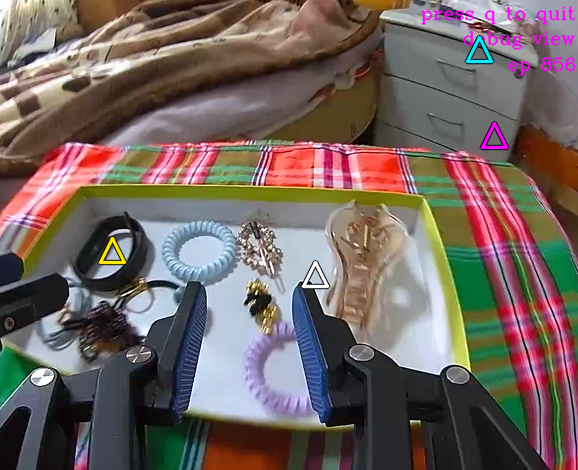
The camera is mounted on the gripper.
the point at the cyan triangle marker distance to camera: 21.8 inches
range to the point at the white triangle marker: 8.4 inches
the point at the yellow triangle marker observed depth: 8.8 inches
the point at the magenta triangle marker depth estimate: 25.7 inches
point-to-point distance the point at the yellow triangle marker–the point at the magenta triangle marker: 31.9 inches
